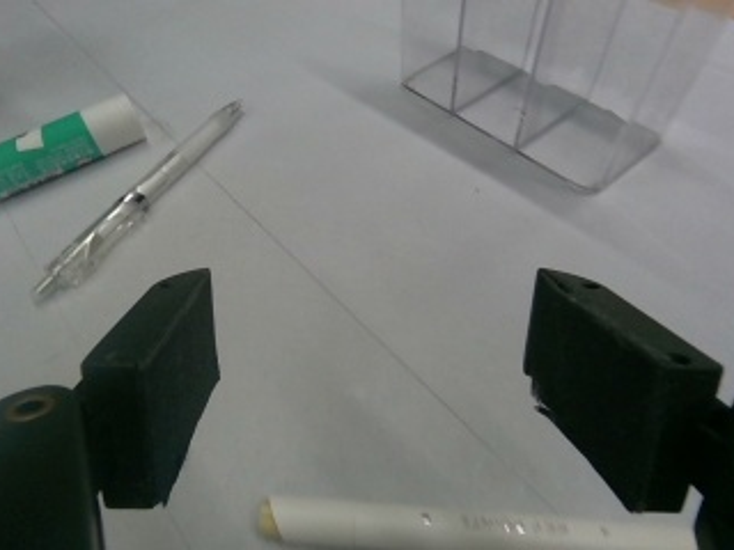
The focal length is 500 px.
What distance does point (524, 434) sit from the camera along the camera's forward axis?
0.554 feet

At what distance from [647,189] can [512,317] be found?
0.095m

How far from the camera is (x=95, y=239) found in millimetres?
222

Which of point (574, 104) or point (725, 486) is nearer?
point (725, 486)

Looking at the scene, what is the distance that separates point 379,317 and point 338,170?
87 mm

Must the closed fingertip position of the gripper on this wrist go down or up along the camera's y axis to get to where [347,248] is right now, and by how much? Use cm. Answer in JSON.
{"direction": "up", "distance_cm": 2.0}

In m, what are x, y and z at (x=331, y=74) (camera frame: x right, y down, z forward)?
(-0.022, -0.121, 0.299)

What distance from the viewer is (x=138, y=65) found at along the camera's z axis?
320 millimetres

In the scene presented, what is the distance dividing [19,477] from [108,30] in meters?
0.391

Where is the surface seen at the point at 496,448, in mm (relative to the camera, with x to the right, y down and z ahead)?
(42, 57, 166)

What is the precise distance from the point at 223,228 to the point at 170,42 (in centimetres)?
18.9

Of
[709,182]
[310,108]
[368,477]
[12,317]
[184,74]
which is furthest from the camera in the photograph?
[184,74]

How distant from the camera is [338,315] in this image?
0.648 ft

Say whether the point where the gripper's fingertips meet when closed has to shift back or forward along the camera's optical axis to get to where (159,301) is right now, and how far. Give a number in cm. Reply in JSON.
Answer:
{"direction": "back", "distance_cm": 2.9}

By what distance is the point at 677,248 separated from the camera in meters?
0.211

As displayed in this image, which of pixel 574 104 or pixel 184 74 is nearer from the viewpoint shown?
pixel 574 104

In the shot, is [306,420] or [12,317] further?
[12,317]

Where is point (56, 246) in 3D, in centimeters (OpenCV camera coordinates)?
(-14.9, -1.4, 22.7)

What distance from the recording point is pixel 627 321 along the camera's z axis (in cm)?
8.1

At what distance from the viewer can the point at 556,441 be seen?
16.7 cm

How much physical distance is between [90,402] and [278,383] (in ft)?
0.391

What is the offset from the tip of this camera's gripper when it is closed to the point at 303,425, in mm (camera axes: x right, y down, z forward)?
(-22, 44, 59)

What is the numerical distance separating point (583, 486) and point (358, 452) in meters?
0.070

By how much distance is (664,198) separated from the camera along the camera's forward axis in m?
0.228

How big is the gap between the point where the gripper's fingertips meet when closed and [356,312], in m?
0.086

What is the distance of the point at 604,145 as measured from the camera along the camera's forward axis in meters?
0.210

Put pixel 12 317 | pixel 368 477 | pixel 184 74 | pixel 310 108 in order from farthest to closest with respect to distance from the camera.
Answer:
pixel 184 74 > pixel 310 108 > pixel 12 317 > pixel 368 477
